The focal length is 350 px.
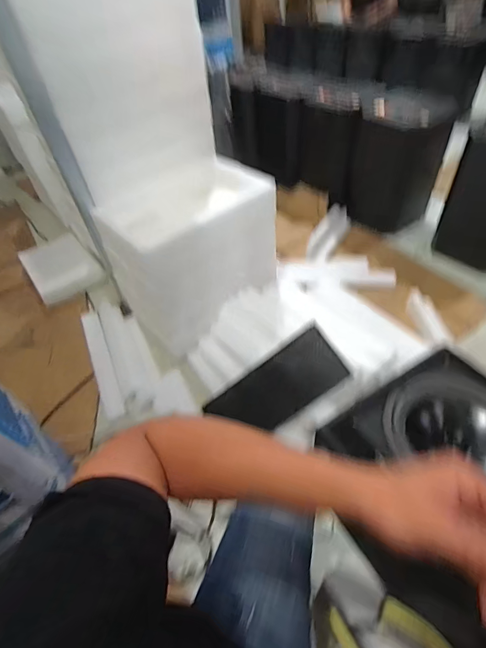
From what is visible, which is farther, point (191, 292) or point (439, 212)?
point (439, 212)

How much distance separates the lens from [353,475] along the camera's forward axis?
0.994 ft

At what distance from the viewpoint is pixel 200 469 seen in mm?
375

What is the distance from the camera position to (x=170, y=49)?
3.923 ft

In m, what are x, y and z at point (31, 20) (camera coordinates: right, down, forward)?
(-0.604, -0.867, 1.003)

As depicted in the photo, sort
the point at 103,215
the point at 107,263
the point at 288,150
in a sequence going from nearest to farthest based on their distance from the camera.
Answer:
1. the point at 103,215
2. the point at 107,263
3. the point at 288,150

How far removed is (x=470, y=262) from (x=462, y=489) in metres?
1.895

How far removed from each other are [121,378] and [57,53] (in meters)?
1.121

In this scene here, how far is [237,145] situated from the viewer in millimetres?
2398

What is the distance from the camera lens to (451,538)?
0.796 ft

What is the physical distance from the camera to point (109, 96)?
1.169 meters

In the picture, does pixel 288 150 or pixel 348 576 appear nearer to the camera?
pixel 348 576

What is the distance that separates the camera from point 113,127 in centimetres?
123.0

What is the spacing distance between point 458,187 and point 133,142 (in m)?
1.460

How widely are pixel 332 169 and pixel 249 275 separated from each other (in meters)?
0.990

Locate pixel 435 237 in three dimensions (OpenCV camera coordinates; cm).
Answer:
(102.0, -45.7, 186.0)

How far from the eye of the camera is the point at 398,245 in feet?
6.309

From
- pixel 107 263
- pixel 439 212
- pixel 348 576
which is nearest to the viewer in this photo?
pixel 348 576

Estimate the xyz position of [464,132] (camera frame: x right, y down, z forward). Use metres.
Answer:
(1.046, -0.906, 1.656)

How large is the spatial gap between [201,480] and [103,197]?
1263mm

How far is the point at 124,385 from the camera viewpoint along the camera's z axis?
1.436 m

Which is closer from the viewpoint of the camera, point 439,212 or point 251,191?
point 251,191

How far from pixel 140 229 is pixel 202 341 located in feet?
1.689
